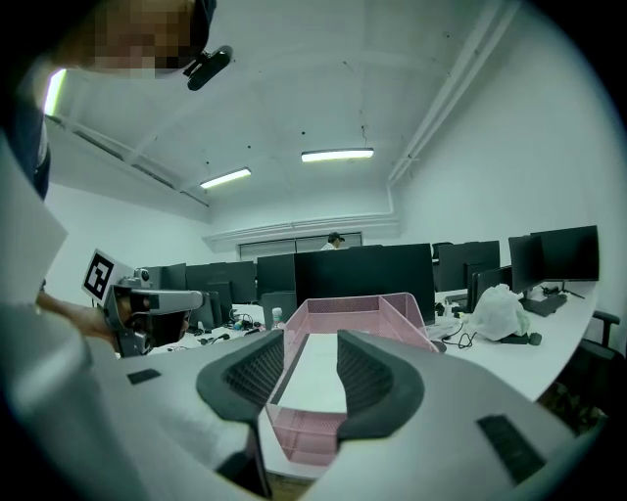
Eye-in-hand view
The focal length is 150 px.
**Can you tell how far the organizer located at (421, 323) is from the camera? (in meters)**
About 0.29m

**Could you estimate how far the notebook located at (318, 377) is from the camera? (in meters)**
About 0.17m

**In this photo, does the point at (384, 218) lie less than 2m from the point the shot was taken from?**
No

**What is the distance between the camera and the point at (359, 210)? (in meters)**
About 3.23m

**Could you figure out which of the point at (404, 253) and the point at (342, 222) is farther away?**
The point at (342, 222)

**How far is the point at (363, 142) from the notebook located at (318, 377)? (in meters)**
About 3.33m

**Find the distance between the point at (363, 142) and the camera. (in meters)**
About 2.38m

